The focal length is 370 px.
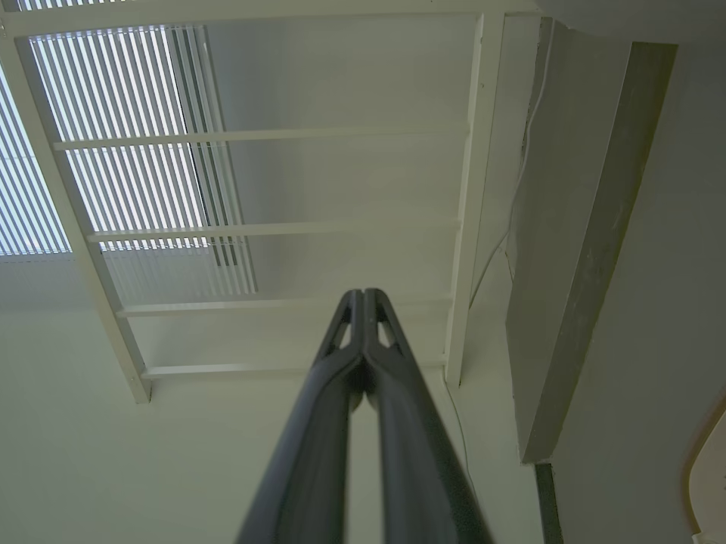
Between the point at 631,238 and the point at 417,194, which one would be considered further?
the point at 417,194

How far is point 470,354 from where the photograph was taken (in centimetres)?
101.0

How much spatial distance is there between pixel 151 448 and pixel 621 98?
4.054 feet

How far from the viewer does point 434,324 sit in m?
1.025

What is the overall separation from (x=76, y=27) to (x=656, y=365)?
1.116 metres

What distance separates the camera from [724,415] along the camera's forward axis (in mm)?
338

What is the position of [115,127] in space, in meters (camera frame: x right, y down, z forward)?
(-0.554, -0.324, 0.794)

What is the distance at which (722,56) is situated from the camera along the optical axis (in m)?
0.449

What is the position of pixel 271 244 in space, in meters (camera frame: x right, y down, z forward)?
(-0.262, -0.078, 1.044)

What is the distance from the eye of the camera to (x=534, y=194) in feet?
2.705

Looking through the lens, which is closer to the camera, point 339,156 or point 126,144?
point 126,144

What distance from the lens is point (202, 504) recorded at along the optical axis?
2.912ft

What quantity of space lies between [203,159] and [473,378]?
86.9 cm

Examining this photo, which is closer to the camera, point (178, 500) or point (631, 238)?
point (631, 238)

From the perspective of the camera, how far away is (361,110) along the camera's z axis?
89.5 centimetres

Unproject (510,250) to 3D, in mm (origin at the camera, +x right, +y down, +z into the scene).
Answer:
(393, -57, 992)

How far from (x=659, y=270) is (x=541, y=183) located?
29.3cm

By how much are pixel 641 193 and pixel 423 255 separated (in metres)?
0.548

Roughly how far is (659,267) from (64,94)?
1.173 m

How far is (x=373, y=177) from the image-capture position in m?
0.973

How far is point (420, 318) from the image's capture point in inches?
40.51
